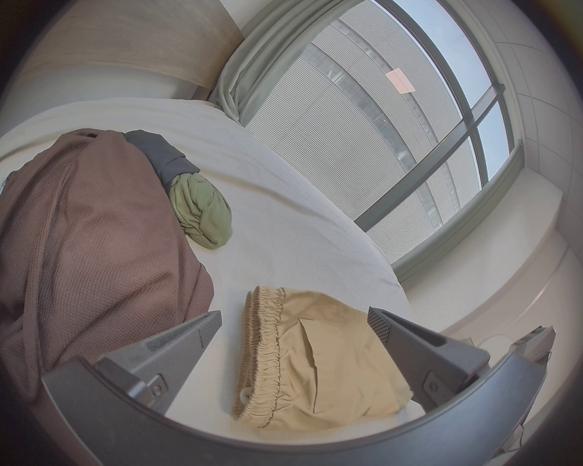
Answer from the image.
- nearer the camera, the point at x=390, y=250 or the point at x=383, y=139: The point at x=383, y=139.
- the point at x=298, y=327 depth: 18.3 centimeters.
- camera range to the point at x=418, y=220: 133.8 centimeters.
